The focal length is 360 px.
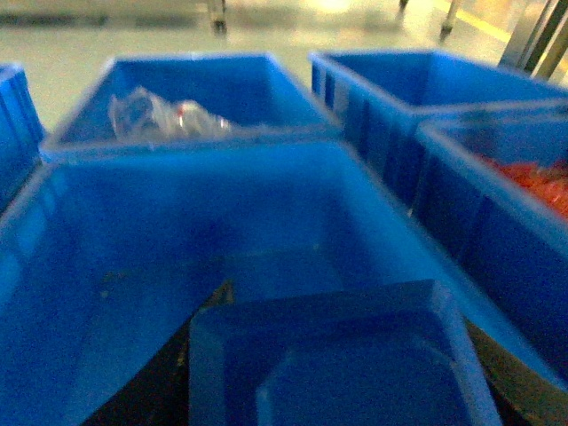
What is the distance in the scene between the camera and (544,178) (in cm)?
47.4

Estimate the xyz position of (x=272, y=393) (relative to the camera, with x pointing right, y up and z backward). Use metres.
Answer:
(-0.003, -0.029, -0.060)

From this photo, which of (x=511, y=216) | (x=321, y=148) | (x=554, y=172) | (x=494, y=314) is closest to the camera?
(x=494, y=314)

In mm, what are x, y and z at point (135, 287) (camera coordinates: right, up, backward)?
(-192, -83, -435)

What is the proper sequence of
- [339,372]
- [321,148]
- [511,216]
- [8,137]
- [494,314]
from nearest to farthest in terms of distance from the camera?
[339,372] → [494,314] → [511,216] → [321,148] → [8,137]

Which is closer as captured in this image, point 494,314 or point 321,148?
point 494,314

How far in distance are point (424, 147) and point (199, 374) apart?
464mm

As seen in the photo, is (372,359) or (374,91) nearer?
(372,359)

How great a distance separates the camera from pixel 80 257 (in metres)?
0.386

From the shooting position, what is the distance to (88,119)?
51.4 centimetres

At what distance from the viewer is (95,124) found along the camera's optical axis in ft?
1.765

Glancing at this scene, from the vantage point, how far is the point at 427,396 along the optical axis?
0.193ft

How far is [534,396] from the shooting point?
0.202ft

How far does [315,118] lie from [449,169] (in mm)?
196

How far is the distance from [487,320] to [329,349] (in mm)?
187

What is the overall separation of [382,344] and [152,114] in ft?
2.035

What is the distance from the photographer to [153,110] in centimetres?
59.7

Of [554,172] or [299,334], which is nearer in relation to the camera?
[299,334]

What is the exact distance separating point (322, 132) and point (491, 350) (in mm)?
392

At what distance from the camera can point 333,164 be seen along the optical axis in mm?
422

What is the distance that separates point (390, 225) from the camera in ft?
1.024

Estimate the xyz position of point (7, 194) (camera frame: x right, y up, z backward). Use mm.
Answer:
(-482, 43, -601)

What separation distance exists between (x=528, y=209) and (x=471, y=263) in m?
0.121
